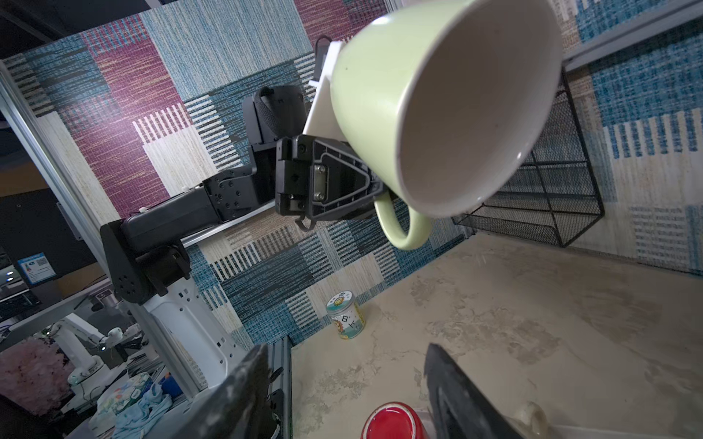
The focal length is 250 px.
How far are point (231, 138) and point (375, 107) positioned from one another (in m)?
0.719

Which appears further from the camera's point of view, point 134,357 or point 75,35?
point 134,357

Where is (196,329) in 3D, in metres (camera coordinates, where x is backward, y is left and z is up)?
(-0.415, 0.253, -0.177)

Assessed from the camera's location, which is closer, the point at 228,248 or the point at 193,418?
the point at 193,418

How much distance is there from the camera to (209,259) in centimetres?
72.6

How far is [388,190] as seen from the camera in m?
0.168

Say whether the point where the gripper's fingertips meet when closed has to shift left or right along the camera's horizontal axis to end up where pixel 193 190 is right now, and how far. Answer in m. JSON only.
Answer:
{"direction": "left", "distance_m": 0.201}

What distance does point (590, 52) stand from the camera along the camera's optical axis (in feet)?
1.319

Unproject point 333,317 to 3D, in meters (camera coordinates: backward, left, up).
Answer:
(-0.641, 0.038, -0.245)

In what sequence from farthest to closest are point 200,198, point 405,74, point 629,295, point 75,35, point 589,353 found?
1. point 75,35
2. point 629,295
3. point 589,353
4. point 200,198
5. point 405,74

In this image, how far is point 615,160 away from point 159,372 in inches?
52.30

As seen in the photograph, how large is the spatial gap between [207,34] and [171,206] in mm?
572

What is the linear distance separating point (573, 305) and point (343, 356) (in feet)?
1.563

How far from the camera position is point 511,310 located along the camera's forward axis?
49.7 centimetres

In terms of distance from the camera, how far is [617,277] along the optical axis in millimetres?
459

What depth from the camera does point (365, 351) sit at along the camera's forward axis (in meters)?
0.579

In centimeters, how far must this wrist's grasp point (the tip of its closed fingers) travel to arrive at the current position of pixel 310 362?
62.5

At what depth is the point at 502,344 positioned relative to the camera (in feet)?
1.447

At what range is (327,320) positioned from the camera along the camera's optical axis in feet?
2.722

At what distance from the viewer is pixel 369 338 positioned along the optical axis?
2.015 feet

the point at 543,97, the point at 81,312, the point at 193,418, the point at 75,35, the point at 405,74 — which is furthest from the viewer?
the point at 81,312

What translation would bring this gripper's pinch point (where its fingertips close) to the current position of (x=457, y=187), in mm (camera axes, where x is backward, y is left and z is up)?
(-31, -57, 64)

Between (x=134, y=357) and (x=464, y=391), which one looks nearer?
(x=464, y=391)

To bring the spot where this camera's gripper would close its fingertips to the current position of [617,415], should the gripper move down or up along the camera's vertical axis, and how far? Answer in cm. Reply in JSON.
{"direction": "down", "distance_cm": 17.2}

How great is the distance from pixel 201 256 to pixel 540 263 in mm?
890

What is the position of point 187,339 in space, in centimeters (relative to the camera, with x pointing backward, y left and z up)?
(-41.3, 26.8, -19.3)

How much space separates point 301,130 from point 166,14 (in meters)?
0.676
